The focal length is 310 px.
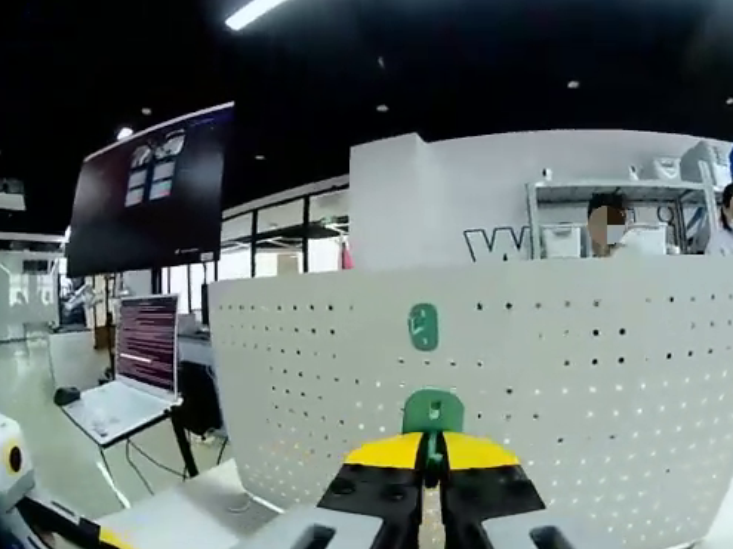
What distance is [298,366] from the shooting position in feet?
1.15

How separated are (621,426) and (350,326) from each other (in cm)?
28.6

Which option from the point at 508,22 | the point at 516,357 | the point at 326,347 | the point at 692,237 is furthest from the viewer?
the point at 692,237

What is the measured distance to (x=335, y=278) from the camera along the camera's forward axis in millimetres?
327

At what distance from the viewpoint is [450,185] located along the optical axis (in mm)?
2779

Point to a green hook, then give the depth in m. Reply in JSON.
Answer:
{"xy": [422, 326], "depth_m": 0.281}

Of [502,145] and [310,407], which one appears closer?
[310,407]

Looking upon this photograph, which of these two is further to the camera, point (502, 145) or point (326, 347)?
point (502, 145)

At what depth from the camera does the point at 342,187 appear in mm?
3928

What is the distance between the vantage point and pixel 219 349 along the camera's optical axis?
0.43m

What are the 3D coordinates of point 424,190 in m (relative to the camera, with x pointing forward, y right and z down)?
(2.798, 0.517, -0.786)

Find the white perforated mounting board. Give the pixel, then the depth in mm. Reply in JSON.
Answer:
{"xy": [587, 395], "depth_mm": 207}

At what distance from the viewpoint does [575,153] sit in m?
2.25

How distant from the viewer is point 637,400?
0.596ft

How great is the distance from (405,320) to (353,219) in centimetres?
280.3

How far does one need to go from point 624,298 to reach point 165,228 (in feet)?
2.50

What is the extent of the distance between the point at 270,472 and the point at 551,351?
1.370ft

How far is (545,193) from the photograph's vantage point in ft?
6.66

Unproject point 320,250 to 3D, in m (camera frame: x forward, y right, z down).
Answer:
(4.042, -0.600, -0.306)
